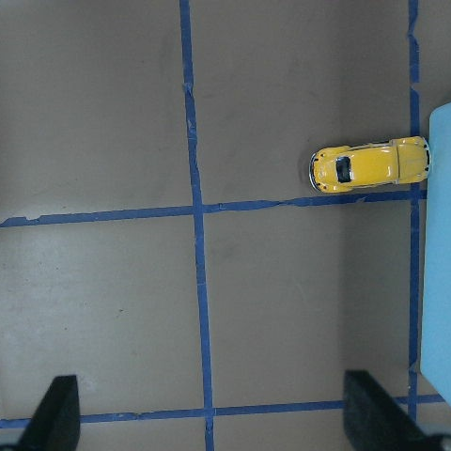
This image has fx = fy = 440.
What is the current distance between the fingertips and the yellow beetle car?
13.5 inches
